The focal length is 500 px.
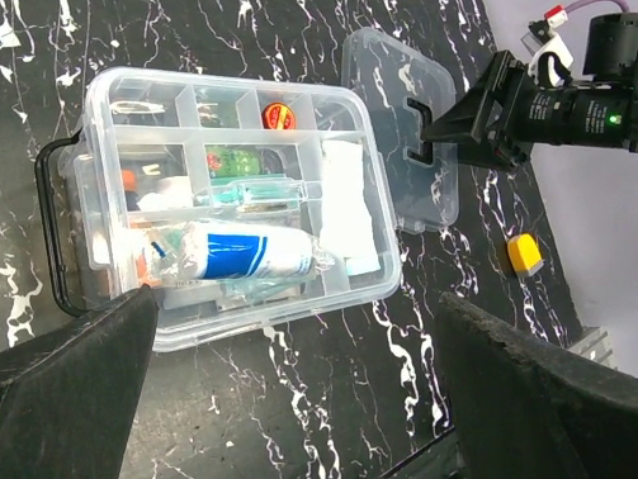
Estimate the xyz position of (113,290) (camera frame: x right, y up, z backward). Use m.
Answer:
(-0.110, -0.027, -0.260)

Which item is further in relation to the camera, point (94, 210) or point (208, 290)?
point (208, 290)

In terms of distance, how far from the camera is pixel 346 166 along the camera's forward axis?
1.226ft

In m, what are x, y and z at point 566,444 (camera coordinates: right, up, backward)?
(0.037, -0.031, -0.076)

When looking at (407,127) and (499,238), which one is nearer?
(407,127)

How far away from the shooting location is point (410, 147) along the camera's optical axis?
609mm

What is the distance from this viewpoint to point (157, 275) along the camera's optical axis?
272 mm

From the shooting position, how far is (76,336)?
99 millimetres

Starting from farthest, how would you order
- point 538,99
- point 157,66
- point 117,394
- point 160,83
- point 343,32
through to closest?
1. point 343,32
2. point 538,99
3. point 157,66
4. point 160,83
5. point 117,394

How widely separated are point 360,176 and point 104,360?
292 millimetres

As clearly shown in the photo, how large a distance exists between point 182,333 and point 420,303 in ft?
1.162

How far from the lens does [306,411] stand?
45.3cm

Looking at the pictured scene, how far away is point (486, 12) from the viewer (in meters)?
0.780

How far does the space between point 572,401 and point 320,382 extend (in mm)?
410

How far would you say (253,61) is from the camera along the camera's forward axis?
49.0 cm

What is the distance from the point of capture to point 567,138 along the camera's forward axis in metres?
0.503

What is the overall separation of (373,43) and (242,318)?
0.436m

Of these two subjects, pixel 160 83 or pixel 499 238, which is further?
pixel 499 238

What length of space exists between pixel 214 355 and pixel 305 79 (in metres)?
0.300

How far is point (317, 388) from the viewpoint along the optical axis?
46.5cm

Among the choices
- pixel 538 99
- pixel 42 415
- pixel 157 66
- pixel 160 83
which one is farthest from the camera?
pixel 538 99

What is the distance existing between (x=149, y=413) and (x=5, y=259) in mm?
152

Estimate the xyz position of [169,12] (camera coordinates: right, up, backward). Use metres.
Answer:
(-0.136, 0.207, -0.443)
